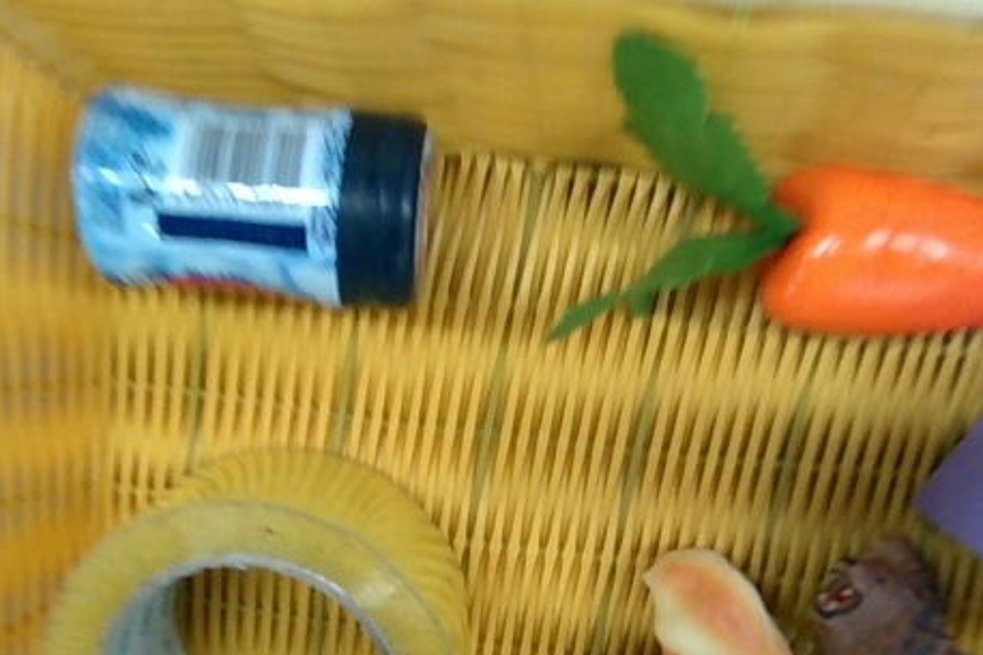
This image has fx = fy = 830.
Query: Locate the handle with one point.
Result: I don't see a handle.
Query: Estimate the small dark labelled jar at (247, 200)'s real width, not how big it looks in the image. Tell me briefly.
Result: Something like 0.042 metres.
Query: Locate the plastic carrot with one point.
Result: (958, 252)
